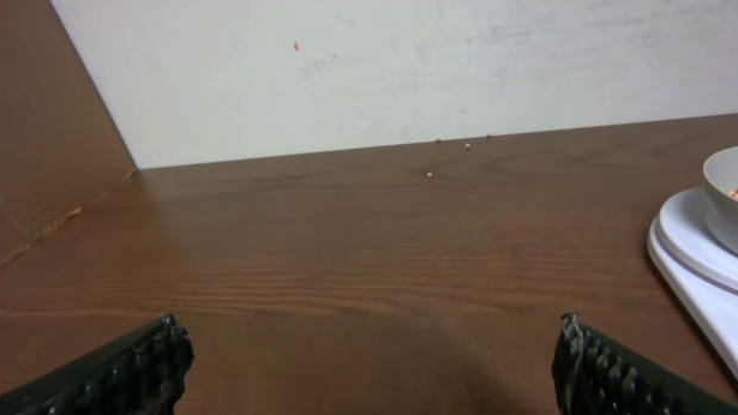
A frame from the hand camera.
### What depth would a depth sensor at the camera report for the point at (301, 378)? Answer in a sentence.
The camera is separated from the point at (301, 378) by 27.8 centimeters.

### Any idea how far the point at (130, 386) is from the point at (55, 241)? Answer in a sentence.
The vector from the point at (130, 386) to the point at (55, 241) has a length of 56.5 centimeters.

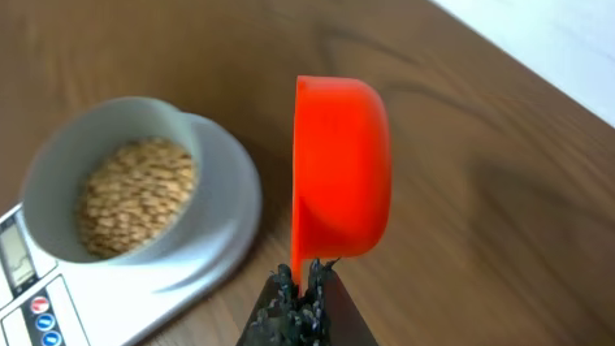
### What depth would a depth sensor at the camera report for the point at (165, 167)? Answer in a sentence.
The camera is separated from the point at (165, 167) by 29.8 centimeters.

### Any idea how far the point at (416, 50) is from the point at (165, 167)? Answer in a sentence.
The vector from the point at (416, 50) to the point at (165, 167) has a length of 24.7 centimeters.

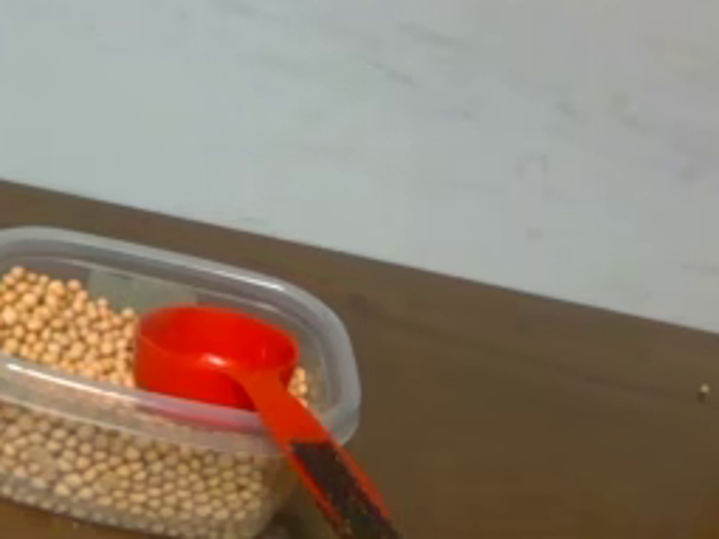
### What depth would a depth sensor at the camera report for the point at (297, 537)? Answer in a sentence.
The camera is separated from the point at (297, 537) by 36.6 centimeters.

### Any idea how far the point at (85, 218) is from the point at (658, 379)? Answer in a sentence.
The vector from the point at (85, 218) to the point at (658, 379) has a length of 37.6 centimeters.

